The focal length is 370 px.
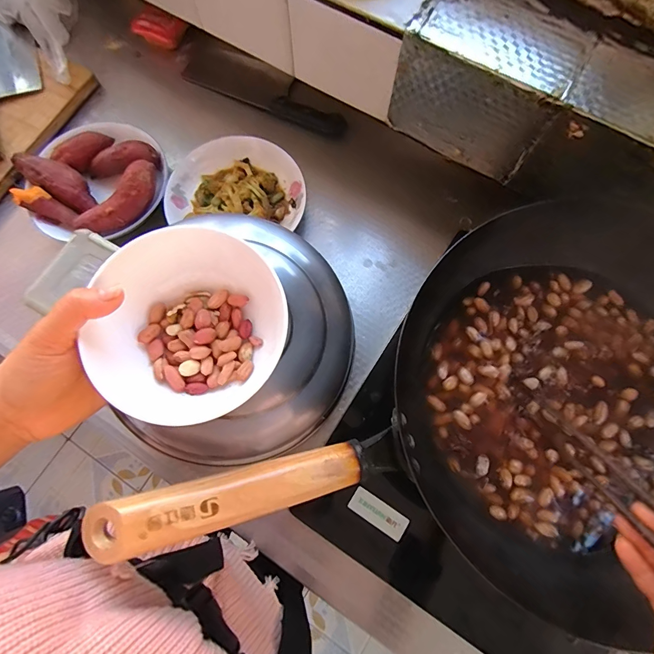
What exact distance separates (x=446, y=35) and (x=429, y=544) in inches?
26.54

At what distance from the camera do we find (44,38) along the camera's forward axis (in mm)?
571

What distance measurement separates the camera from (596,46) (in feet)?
1.14

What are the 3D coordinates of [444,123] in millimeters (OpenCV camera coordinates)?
(135, -234, 422)

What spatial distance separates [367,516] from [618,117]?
471 millimetres

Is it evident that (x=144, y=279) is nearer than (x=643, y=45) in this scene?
Yes

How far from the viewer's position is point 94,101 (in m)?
0.60

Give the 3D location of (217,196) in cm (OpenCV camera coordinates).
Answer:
(-15.3, -18.1, 51.1)

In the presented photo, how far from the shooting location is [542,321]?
377 mm

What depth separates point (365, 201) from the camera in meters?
0.63

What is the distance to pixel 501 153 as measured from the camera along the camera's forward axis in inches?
16.28

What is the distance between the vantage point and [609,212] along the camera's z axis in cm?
37.8

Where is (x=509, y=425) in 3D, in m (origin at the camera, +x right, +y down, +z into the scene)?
(0.171, 0.093, 0.346)

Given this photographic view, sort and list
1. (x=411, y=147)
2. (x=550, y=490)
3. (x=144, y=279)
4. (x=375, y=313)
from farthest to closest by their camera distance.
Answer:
(x=411, y=147) > (x=375, y=313) > (x=550, y=490) > (x=144, y=279)

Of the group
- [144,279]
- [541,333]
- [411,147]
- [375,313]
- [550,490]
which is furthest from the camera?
[411,147]

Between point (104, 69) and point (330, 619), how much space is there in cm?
146.1

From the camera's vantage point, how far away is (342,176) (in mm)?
612

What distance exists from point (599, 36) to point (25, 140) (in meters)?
0.75

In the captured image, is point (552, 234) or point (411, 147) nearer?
point (552, 234)

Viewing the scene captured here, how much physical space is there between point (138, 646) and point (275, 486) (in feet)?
0.35

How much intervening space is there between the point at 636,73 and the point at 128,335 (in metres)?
0.50

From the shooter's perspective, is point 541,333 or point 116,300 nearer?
point 116,300

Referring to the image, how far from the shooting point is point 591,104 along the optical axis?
0.34m
